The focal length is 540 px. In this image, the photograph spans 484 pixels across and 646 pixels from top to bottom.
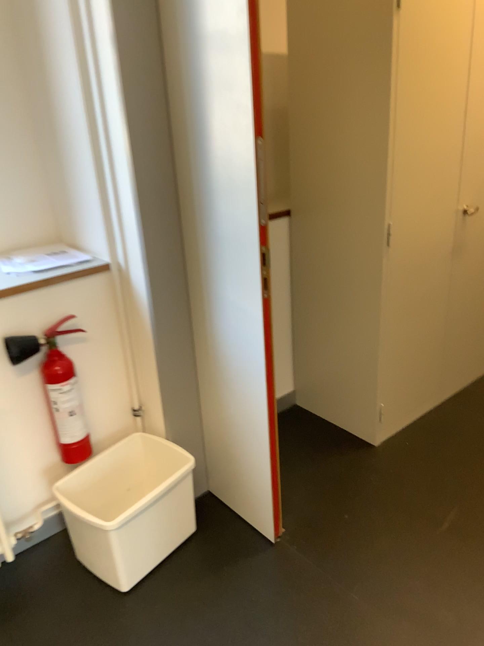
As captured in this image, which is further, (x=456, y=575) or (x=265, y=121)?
(x=265, y=121)

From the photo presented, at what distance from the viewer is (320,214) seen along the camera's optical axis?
7.39ft

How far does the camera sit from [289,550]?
1872mm

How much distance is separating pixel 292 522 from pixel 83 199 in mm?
1412

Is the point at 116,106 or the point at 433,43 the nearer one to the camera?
the point at 116,106

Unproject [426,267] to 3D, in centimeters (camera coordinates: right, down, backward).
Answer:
(80, -21, -233)

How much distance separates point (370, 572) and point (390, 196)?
1328 millimetres

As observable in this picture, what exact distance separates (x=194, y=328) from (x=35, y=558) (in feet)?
3.26

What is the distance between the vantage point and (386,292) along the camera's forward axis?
7.18 feet

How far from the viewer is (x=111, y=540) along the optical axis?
167cm

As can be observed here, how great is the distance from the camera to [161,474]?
2006 mm

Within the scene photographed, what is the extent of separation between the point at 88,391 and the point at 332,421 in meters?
1.16

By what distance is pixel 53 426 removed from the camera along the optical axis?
6.33ft

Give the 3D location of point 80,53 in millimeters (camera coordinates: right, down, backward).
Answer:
(-503, -824, -1686)

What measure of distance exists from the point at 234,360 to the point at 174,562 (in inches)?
29.1

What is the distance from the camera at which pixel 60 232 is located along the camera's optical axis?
2.20 metres

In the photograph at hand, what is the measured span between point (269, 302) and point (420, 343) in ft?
2.38

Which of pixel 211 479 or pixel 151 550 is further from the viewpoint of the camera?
pixel 211 479

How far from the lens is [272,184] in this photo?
8.55 ft

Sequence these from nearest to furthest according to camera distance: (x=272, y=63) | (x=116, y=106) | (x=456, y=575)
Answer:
(x=116, y=106) → (x=456, y=575) → (x=272, y=63)

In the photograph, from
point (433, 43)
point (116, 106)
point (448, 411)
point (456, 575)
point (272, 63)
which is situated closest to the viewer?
point (116, 106)

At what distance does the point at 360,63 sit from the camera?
74.6 inches

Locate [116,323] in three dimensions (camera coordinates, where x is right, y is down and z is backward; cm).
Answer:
(-46, 3, -198)
